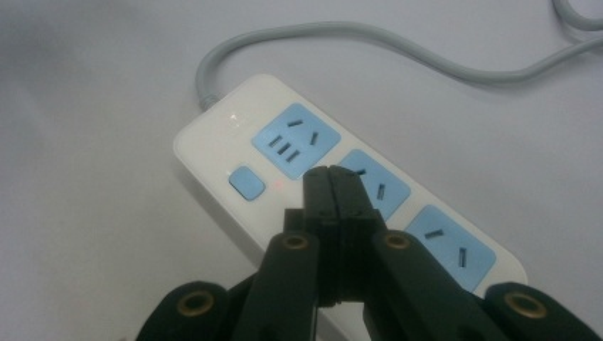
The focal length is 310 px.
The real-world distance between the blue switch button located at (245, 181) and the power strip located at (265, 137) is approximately 0.026 m.
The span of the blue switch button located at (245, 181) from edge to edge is 0.011 m.
